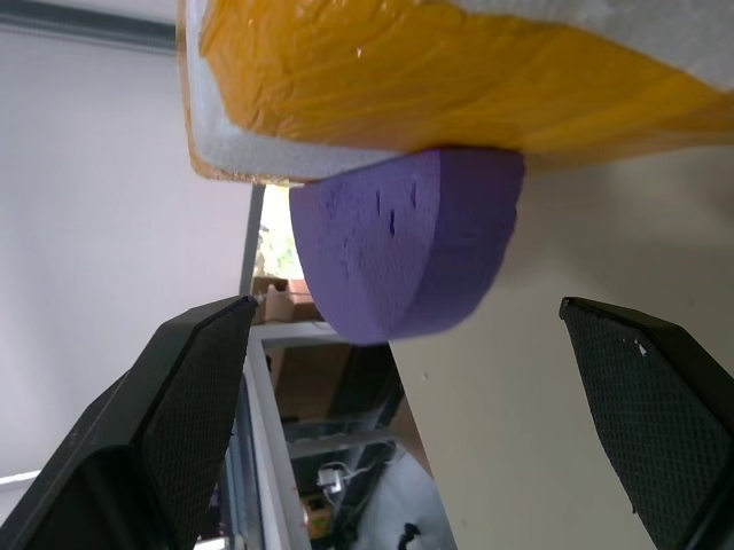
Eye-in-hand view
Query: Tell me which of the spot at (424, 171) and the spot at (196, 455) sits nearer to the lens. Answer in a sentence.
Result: Out of the spot at (424, 171) and the spot at (196, 455), closest to the camera is the spot at (196, 455).
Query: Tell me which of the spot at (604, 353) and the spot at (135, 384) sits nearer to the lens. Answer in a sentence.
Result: Out of the spot at (604, 353) and the spot at (135, 384), closest to the camera is the spot at (135, 384).
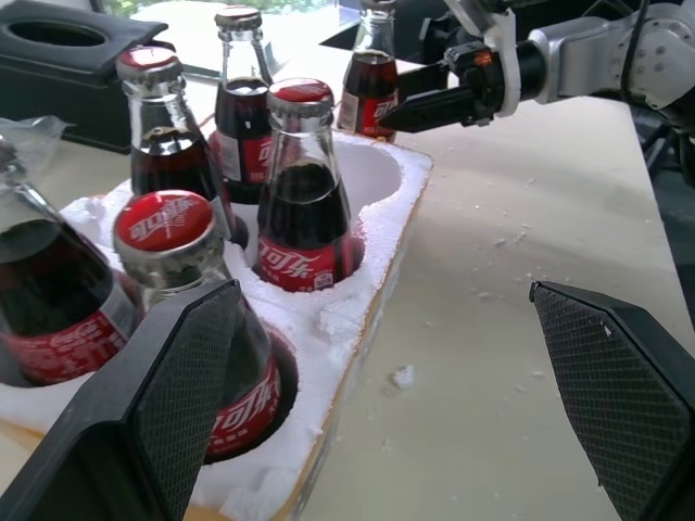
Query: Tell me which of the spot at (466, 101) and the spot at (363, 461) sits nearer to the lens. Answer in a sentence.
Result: Out of the spot at (466, 101) and the spot at (363, 461), closest to the camera is the spot at (363, 461).
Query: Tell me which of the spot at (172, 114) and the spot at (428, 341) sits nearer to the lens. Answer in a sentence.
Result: Out of the spot at (172, 114) and the spot at (428, 341), closest to the camera is the spot at (172, 114).
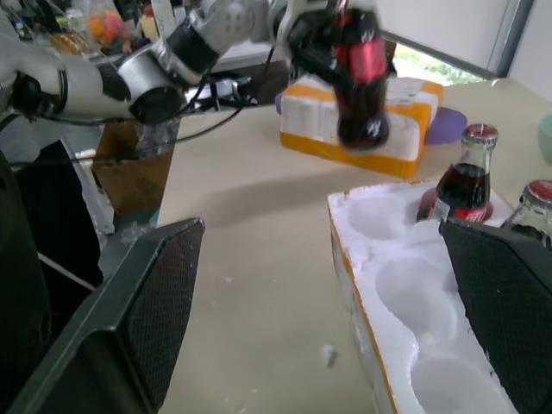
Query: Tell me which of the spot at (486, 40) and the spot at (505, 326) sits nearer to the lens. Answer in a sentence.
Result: Out of the spot at (486, 40) and the spot at (505, 326), closest to the camera is the spot at (505, 326).
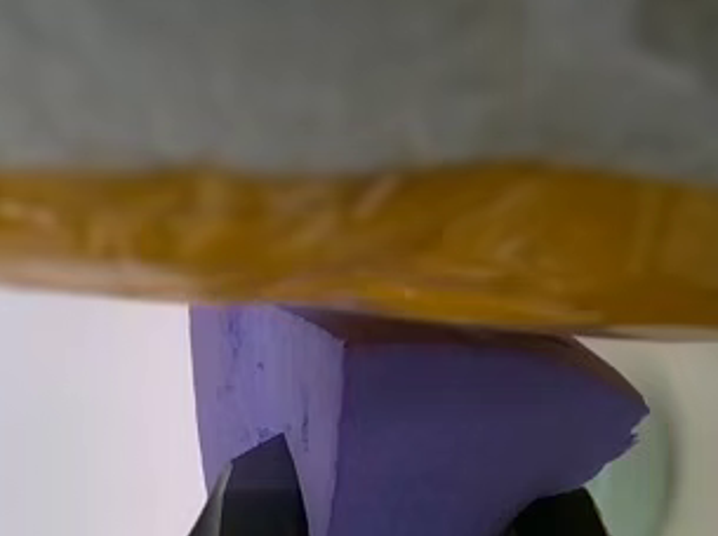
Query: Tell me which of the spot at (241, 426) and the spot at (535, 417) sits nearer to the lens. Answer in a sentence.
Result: Out of the spot at (241, 426) and the spot at (535, 417), closest to the camera is the spot at (535, 417).
